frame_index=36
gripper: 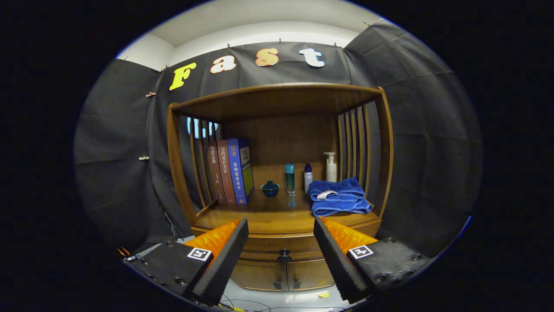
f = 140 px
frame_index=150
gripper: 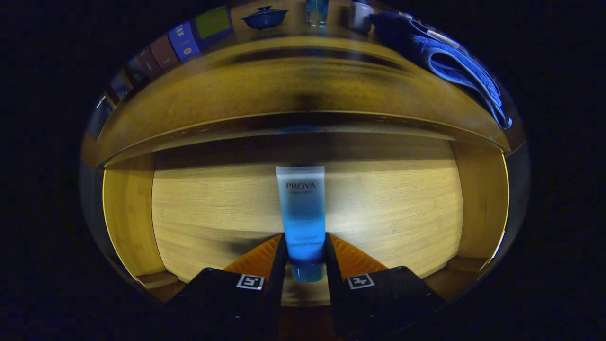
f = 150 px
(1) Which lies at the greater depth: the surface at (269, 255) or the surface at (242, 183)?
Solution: surface at (242, 183)
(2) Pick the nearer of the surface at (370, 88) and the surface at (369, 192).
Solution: surface at (370, 88)
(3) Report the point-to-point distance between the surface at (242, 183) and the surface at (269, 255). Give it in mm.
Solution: 83
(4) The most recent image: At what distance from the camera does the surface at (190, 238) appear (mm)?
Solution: 136
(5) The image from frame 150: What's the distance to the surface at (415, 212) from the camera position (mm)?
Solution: 144
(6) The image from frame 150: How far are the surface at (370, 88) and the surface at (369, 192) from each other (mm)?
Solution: 116
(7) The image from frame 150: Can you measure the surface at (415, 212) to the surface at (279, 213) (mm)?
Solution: 154
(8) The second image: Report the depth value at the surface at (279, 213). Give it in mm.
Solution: 140
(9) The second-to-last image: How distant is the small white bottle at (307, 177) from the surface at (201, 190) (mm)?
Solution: 390
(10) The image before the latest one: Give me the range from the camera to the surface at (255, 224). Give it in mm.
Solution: 355
